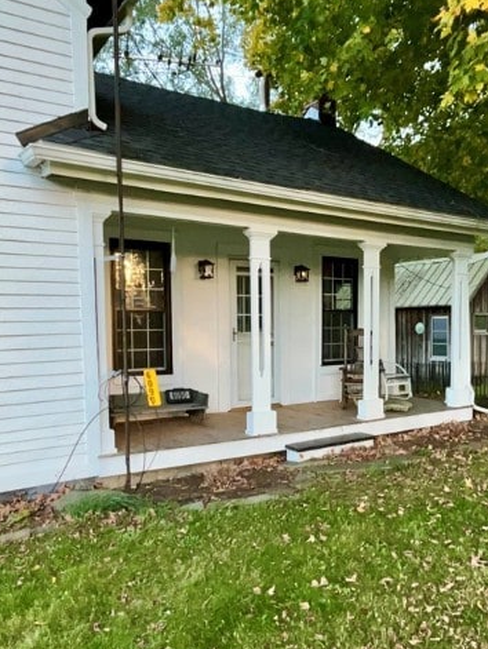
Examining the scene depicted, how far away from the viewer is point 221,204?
6159mm

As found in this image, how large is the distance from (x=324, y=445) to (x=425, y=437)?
1850 mm

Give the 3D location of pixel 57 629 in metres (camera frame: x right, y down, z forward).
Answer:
(-1.02, 1.66, 2.86)

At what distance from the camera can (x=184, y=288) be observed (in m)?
7.53

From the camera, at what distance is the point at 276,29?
10.8 m

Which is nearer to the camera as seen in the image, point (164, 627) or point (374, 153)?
point (164, 627)

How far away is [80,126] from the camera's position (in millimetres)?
5313

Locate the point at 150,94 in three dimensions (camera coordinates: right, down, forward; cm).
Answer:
(-138, -339, 828)

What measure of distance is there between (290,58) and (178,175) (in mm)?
5443

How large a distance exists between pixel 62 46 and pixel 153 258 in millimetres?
2719

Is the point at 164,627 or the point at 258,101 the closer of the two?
the point at 164,627

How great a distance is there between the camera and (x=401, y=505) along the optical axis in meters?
4.70

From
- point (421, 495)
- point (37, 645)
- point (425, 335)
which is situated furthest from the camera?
point (425, 335)

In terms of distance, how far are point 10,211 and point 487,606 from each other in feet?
15.7

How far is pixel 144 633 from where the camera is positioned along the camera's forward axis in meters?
2.83

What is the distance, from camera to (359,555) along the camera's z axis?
12.2ft

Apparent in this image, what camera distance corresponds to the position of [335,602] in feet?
10.3

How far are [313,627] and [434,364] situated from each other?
519 inches

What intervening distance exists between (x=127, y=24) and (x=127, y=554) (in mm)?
4953

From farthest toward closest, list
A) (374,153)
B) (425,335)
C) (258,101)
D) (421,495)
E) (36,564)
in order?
(258,101), (425,335), (374,153), (421,495), (36,564)

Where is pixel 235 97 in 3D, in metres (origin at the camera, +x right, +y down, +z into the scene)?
(-0.33, -8.27, 20.45)

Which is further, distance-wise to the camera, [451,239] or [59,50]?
[451,239]

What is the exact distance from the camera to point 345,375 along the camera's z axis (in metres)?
8.40
